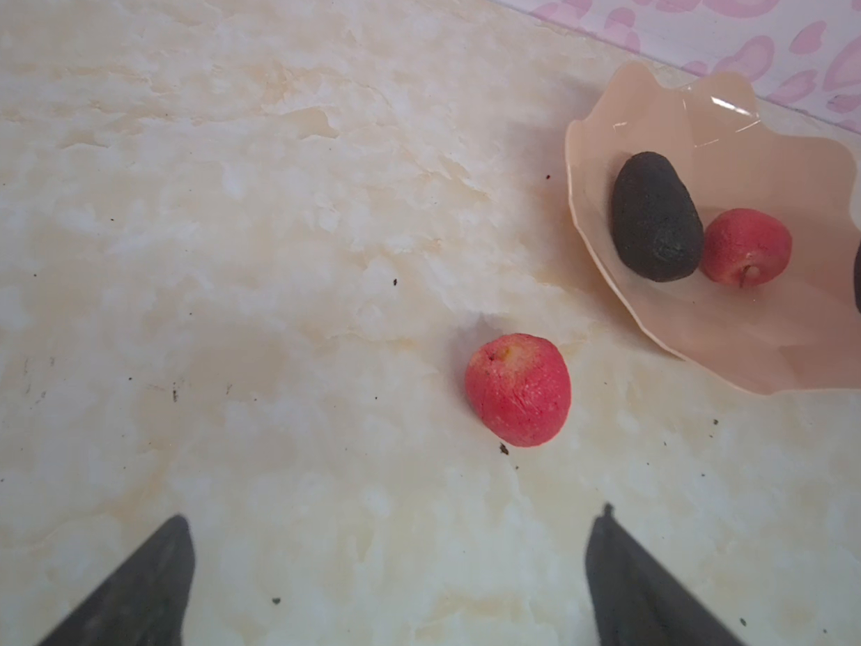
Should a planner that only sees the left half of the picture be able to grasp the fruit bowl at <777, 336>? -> No
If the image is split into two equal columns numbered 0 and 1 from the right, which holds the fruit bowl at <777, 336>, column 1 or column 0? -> Column 0
